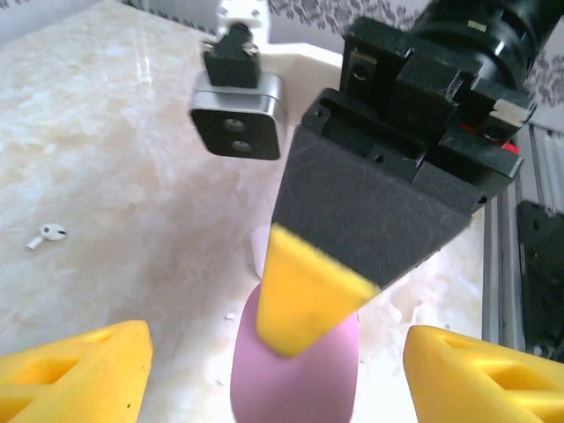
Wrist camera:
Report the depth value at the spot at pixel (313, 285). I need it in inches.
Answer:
Roughly 3.8 in.
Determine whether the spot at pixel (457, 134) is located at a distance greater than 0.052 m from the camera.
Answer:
Yes.
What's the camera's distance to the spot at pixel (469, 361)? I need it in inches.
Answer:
Roughly 2.7 in.
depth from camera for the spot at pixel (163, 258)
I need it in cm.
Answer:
Roughly 32.2 cm.
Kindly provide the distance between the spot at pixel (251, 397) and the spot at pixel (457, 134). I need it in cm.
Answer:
Roughly 10.5 cm.
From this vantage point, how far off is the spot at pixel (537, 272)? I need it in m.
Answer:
Roughly 0.362 m.
